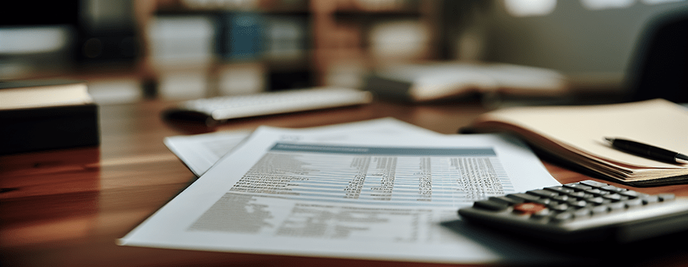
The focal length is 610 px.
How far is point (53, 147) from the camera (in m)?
0.546
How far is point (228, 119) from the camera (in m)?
0.691
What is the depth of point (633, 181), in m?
0.438
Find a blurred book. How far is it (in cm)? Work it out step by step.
Pixel: (464, 80)
Endpoints: (366, 82), (565, 80)
Size in the image = sqrt((565 - 366)**2 + (82 - 80)**2) = 199 px
True size ~ 30.1 cm
Distance from the camera = focal length * true size / size in the image = 610 * 30.1 / 199 = 92.3 cm
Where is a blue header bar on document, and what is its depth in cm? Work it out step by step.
Pixel: (383, 150)
Endpoints: (270, 149), (496, 155)
Size in the image = sqrt((496 - 270)**2 + (155 - 149)**2) = 226 px
True size ~ 19.3 cm
Distance from the camera = focal length * true size / size in the image = 610 * 19.3 / 226 = 52.1 cm
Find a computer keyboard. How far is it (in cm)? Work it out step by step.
Pixel: (272, 102)
Endpoints: (168, 111), (371, 96)
Size in the image = sqrt((371 - 168)**2 + (111 - 96)**2) = 204 px
True size ~ 25.5 cm
Distance from the camera = focal length * true size / size in the image = 610 * 25.5 / 204 = 76.2 cm
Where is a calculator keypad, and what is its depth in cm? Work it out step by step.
Pixel: (571, 201)
Endpoints: (473, 206), (673, 197)
Size in the image = sqrt((673 - 473)**2 + (206 - 197)**2) = 200 px
True size ~ 11.9 cm
Distance from the camera = focal length * true size / size in the image = 610 * 11.9 / 200 = 36.3 cm
